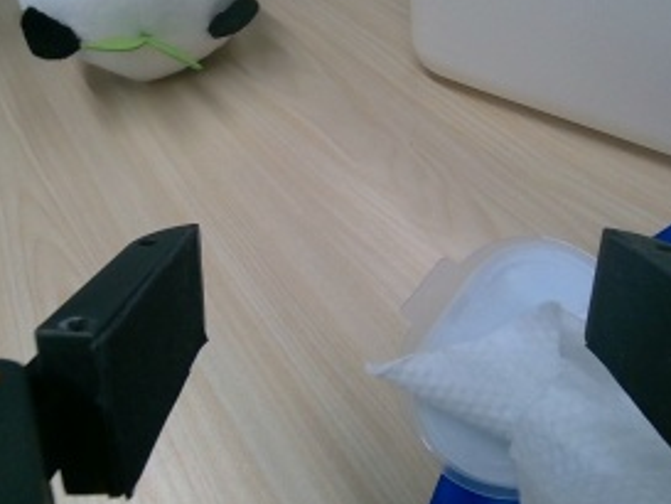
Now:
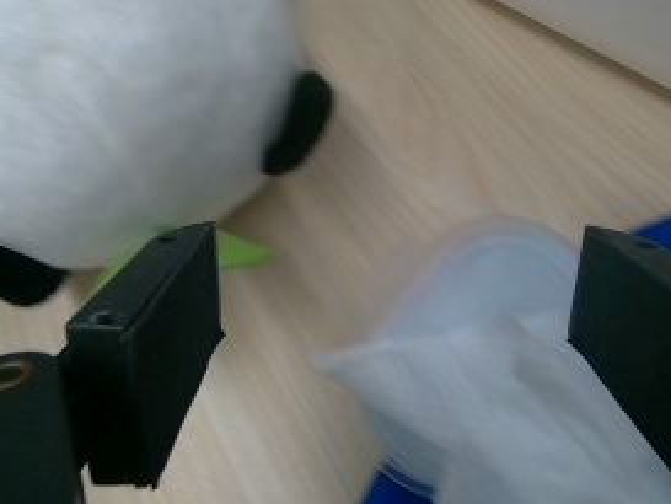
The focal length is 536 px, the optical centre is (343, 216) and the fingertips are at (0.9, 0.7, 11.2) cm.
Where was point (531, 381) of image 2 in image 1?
[576, 359]
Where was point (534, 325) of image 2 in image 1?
[567, 319]
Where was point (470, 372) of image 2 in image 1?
[518, 363]
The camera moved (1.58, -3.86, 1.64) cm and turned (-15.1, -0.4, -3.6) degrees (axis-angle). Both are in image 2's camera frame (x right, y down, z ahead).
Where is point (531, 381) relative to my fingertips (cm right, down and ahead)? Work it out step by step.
Match in image 1: (576, 359)
Lens distortion: small
Corrected for the turn = (576, 359) rotated by (15.1, 0.4, 3.6) degrees = (567, 229)
Disparity in y = 229 − 381 = -152 px
Pixels from centre = 229 − 216 = 13 px
Depth = (focal length × move down − pixels from centre × move ahead) ÷ disparity = (536 × (-3.86) − 13 × 1.64) ÷ (-152) = (-2068.96 − 21.32) ÷ (-152) = -2090.28 ÷ (-152) = 13.8 cm
Right of the camera = (x − centre x) × depth ÷ focal length = (531 − 343) × 13.8 ÷ 536 = 4.8 cm
Down from the camera = (y − centre y) × depth ÷ focal length = (381 − 216) × 13.8 ÷ 536 = 4.2 cm
Offset = (right, down, depth) − fingertips = (4.8, 4.2, 13.8) − (0.9, 0.7, 11.2) = (3.9, 3.5, 2.6) cm
Would the fingertips close on that exact spot? no
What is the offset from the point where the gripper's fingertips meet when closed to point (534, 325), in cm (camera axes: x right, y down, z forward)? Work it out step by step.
Match in image 1: (567, 319)
Lens distortion: small
Corrected for the turn = (567, 319) rotated by (15.1, 0.4, 3.6) degrees = (565, 190)
Disparity in y = 190 − 325 = -135 px
Pixels from centre = 190 − 216 = -26 px
Depth = (focal length × move down − pixels from centre × move ahead) ÷ disparity = (536 × (-3.86) − (-26) × 1.64) ÷ (-135) = (-2068.96 − (-42.64)) ÷ (-135) = -2026.32 ÷ (-135) = 15.0 cm
Right of the camera = (x − centre x) × depth ÷ focal length = (534 − 343) × 15.0 ÷ 536 = 5.3 cm
Down from the camera = (y − centre y) × depth ÷ focal length = (325 − 216) × 15.0 ÷ 536 = 3.1 cm
Offset = (right, down, depth) − fingertips = (5.3, 3.1, 15.0) − (0.9, 0.7, 11.2) = (4.4, 2.4, 3.8) cm
Would the fingertips close on that exact spot? no
